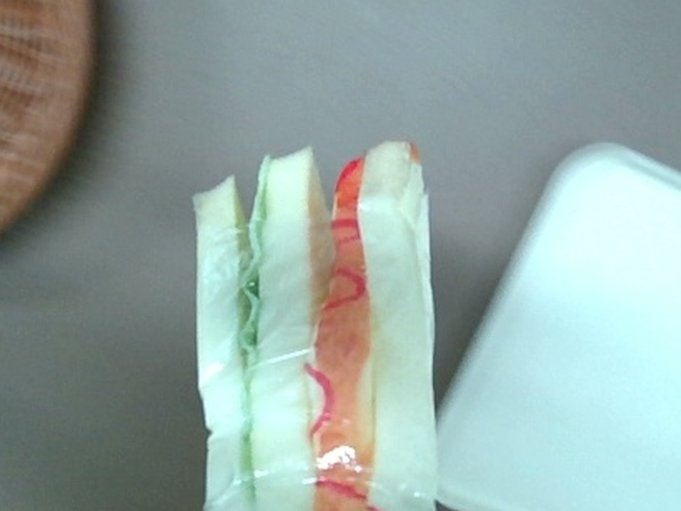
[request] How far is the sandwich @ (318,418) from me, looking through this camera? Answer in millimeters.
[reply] 106 mm.
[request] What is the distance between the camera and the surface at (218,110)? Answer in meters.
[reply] 0.403 m.
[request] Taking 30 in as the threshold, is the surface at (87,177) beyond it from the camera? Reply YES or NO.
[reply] NO.
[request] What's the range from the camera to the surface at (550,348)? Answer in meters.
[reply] 0.418 m.
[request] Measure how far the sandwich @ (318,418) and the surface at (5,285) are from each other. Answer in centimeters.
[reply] 39.9 cm.
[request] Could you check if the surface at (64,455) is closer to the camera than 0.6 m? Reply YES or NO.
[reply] YES.
